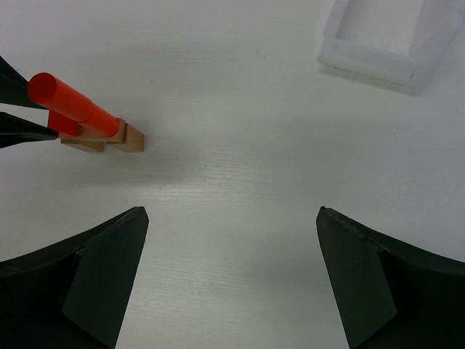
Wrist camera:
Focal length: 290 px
To center the gripper on the white tray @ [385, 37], go left or right?
=> Hmm, right.
What is the distance between the camera and the long red post in centimeters?
=> It's 23.4 centimetres away.
Would moving the gripper 10 centimetres in its pointing direction leave it still before the white tray?
=> yes
What lateral offset separates the long red post from the gripper's fingertips in centimeters?
=> From here, 13.0 centimetres to the left.
